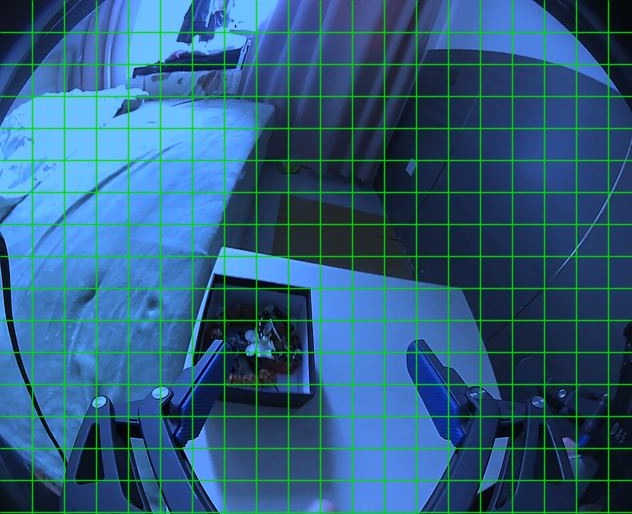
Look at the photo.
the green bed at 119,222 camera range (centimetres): 30.8
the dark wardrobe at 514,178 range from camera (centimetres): 56.3
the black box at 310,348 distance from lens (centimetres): 21.2
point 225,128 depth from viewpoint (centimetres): 73.5
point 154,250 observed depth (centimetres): 29.5
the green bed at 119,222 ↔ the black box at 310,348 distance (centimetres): 38.4
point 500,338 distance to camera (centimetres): 58.2
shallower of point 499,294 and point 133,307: point 133,307
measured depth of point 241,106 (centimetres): 103.9
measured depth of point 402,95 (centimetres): 116.7
